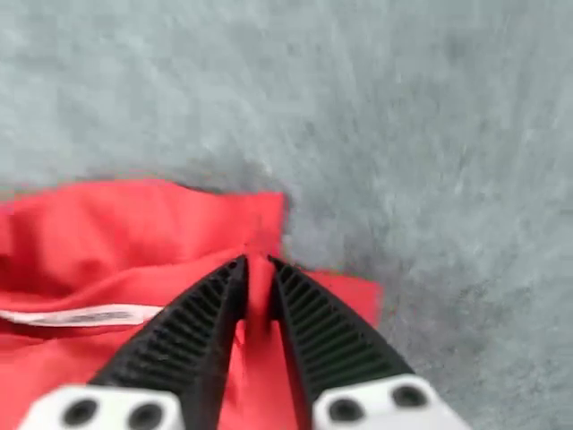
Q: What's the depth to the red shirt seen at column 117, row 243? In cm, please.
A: It's about 16.4 centimeters away.
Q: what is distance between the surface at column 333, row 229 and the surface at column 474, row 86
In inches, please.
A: Close to 3.2 inches.
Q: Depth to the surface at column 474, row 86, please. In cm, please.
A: Depth: 16.3 centimeters.
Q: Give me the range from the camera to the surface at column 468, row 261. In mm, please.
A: Its depth is about 175 millimeters.
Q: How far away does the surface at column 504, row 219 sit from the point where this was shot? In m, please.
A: 0.172 meters from the camera.
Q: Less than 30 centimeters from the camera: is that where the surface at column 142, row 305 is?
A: yes
